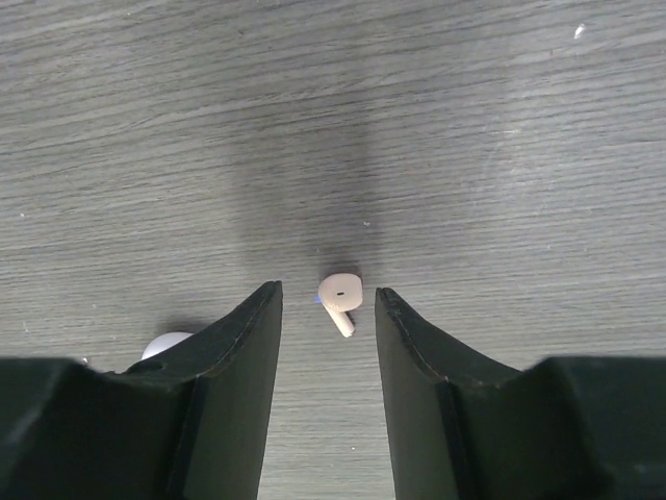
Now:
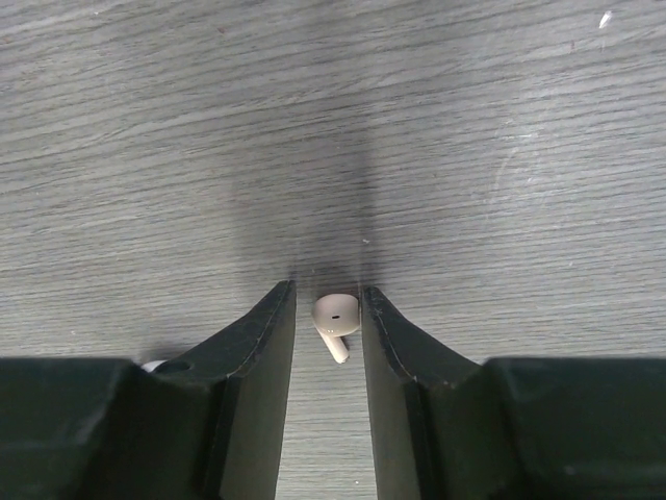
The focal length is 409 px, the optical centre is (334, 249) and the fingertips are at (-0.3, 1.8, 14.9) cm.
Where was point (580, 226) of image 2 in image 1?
[556, 213]
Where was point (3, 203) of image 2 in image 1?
[34, 185]
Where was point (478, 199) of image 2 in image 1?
[467, 187]
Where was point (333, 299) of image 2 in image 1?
[337, 278]
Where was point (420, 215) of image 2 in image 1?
[416, 200]
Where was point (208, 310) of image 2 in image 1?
[221, 286]
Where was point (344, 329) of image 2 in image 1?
[349, 305]
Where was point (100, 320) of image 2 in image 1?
[120, 294]
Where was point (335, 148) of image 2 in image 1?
[341, 139]
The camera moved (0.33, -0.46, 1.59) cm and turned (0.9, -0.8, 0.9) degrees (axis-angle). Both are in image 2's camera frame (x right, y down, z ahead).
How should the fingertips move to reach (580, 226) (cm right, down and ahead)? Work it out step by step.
In image 1: (556, 213)
Lens distortion: small
With the camera's turn undone = (556, 213) rotated by (-0.9, 0.8, -0.9) degrees = (563, 216)
Disparity in x = 563 − 580 = -17 px
Pixels from centre = 563 − 334 = 229 px
Depth = (focal length × move right − pixels from centre × move ahead) / disparity = (409 × 0.33 − 229 × 1.59) / (-17) = (134.97 − 364.11) / (-17) = -229.14 / (-17) = 13.5 cm
Right of the camera = (x − centre x) × depth / focal length = (580 − 334) × 13.5 / 409 = 8.1 cm
Down from the camera = (y − centre y) × depth / focal length = (226 − 249) × 13.5 / 409 = -0.8 cm
From the fingertips = (right, down, depth) − fingertips = (8.1, -0.8, 13.5) − (-0.3, 1.8, 14.9) = (8.4, -2.6, -1.4) cm
Between the fingers? no
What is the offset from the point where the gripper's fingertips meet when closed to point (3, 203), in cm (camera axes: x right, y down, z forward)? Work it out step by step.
In image 1: (34, 185)
Lens distortion: small
With the camera's turn undone = (34, 185) rotated by (-0.9, 0.8, -0.9) degrees = (42, 197)
Disparity in x = 42 − 3 = 39 px
Pixels from centre = 42 − 334 = -292 px
Depth = (focal length × move right − pixels from centre × move ahead) / disparity = (409 × 0.33 − (-292) × 1.59) / 39 = (134.97 − (-464.28)) / 39 = 599.25 / 39 = 15.4 cm
Right of the camera ≈ -12.6 cm
Down from the camera ≈ -1.8 cm
From the fingertips = (right, down, depth) − fingertips = (-12.6, -1.8, 15.4) − (-0.3, 1.8, 14.9) = (-12.3, -3.6, 0.5) cm
Between the fingers? no
